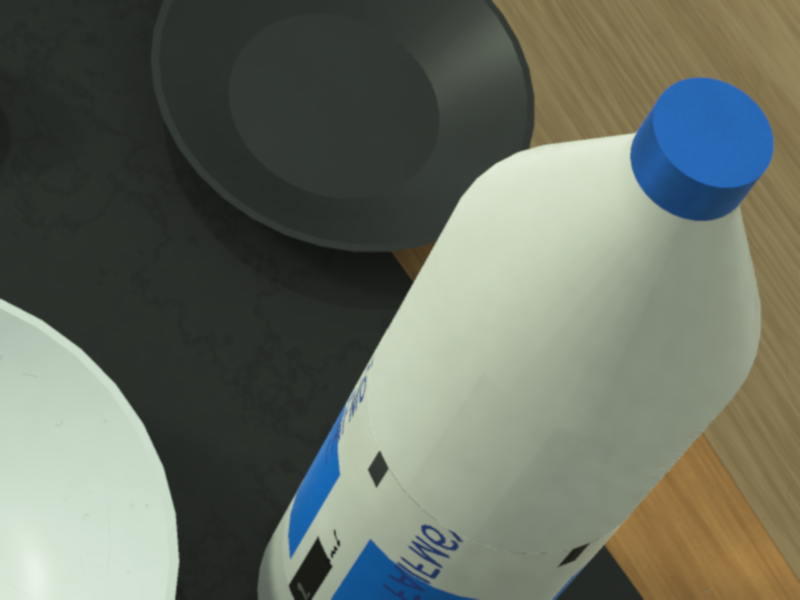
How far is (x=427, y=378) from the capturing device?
631mm

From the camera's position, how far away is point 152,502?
2.503 feet

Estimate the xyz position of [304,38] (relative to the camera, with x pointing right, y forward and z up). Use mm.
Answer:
(-37, 918, 100)

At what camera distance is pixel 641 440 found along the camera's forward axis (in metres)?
0.606

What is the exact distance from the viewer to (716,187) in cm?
55.1

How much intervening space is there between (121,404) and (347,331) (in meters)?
0.122

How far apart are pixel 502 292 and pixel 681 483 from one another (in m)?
0.299

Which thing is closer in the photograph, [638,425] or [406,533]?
[638,425]

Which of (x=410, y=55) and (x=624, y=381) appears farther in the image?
(x=410, y=55)

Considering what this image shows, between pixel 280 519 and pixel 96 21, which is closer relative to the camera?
pixel 280 519

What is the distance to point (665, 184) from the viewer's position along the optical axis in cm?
55.6

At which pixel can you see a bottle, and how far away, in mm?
(541, 366), 595 mm

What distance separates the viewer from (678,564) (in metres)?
0.861

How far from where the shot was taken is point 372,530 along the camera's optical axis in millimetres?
698

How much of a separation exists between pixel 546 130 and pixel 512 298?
1.176m

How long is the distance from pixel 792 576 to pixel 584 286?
1.056 feet

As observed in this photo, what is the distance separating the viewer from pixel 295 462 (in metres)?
0.838

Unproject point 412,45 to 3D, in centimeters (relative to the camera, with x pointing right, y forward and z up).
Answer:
(0.5, 92.8, 9.9)
